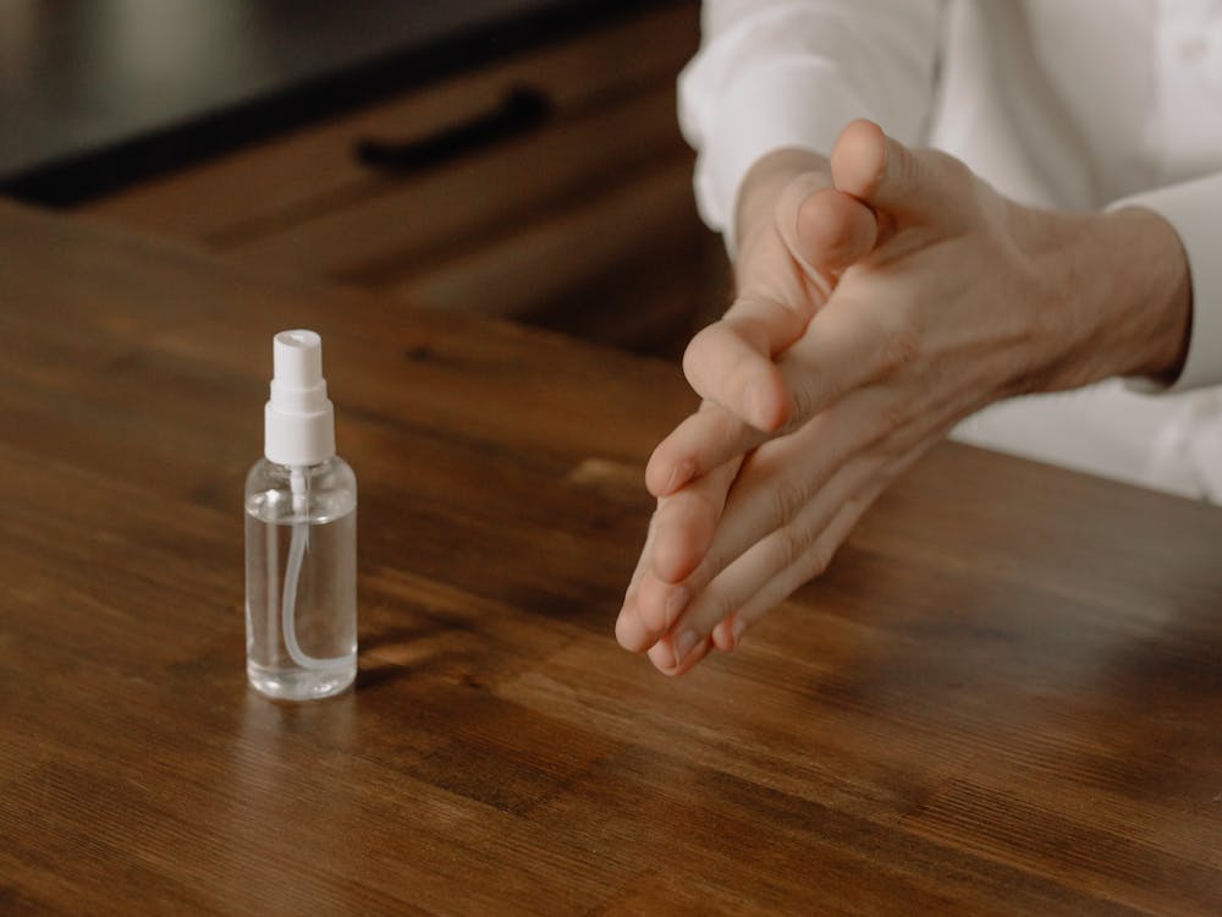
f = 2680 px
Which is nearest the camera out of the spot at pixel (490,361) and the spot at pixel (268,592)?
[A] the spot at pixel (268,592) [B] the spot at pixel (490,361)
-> [A]
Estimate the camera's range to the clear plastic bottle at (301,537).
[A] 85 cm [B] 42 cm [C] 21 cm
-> [A]
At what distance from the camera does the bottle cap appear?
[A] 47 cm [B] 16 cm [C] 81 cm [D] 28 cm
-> [C]
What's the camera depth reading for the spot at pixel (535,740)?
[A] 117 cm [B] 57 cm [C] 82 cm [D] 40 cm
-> [C]
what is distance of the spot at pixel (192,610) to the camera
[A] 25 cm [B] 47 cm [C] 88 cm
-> [C]
